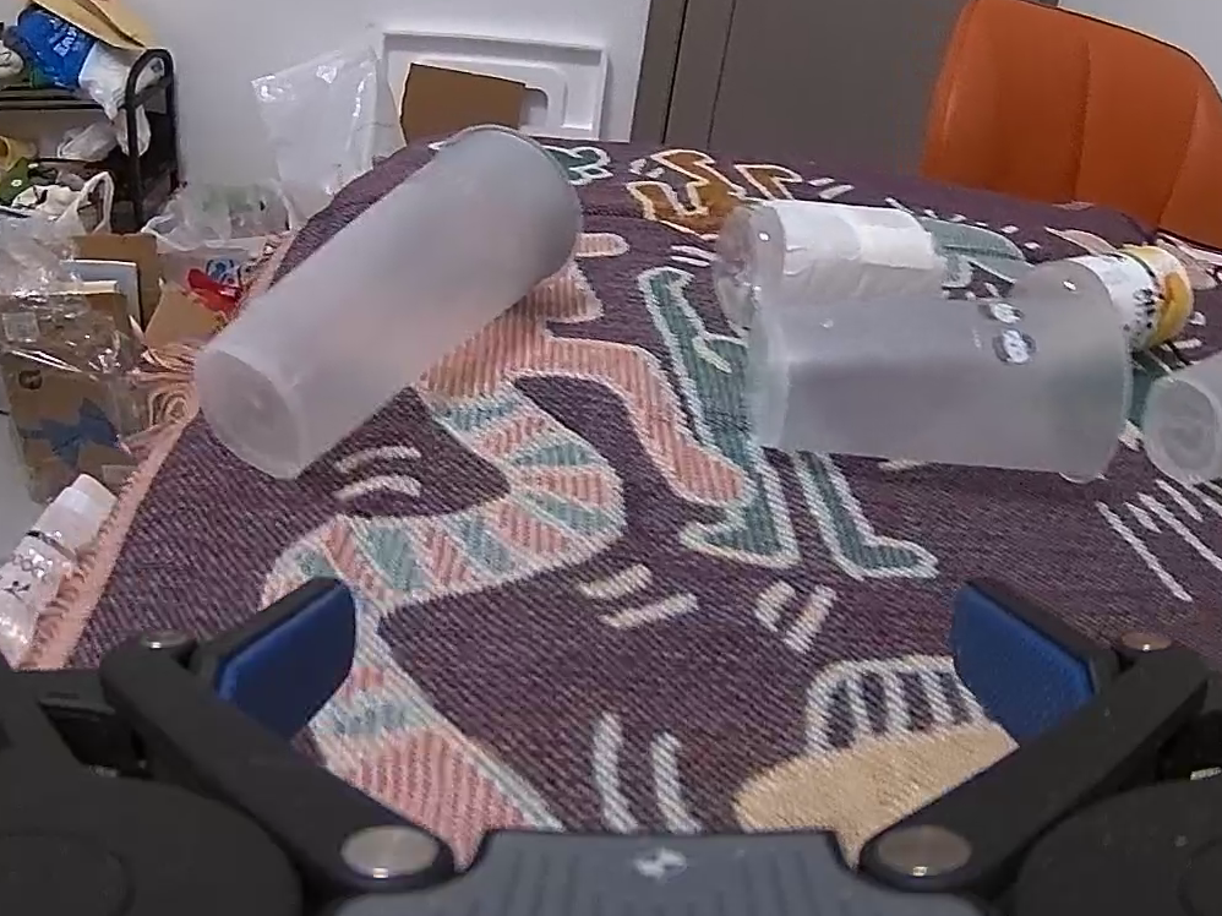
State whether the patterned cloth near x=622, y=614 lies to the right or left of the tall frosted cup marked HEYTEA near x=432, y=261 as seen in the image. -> right
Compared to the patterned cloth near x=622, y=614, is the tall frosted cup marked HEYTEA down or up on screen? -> up
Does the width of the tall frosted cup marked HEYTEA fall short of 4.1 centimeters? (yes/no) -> No
